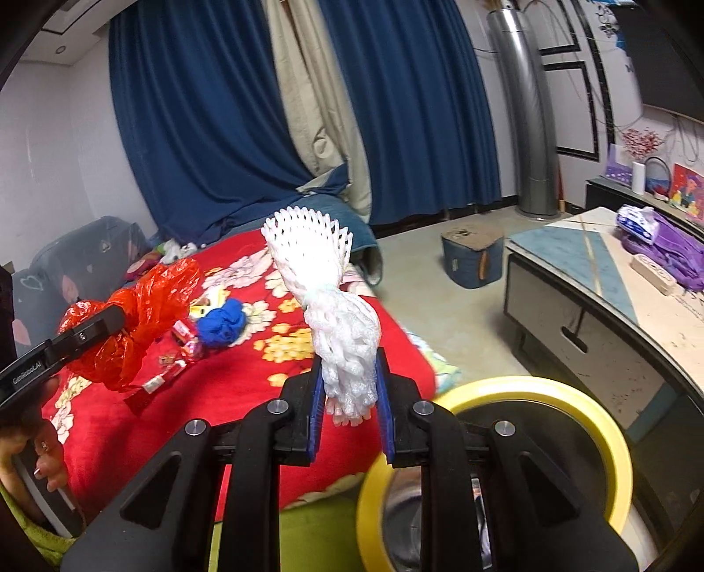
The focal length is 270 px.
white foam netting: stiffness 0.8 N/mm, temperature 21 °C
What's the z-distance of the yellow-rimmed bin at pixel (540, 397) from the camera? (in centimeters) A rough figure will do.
22cm
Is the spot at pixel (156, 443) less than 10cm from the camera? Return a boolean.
false
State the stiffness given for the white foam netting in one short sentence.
The stiffness of the white foam netting is 0.8 N/mm.
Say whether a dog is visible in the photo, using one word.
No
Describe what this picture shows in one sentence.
A gripper holds a piece of white foam netting in a living room, with a red floral cover, a yellow-rimmed bin and a table nearby.
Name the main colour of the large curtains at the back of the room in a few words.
Dark blue
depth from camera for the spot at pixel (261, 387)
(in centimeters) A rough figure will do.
24cm
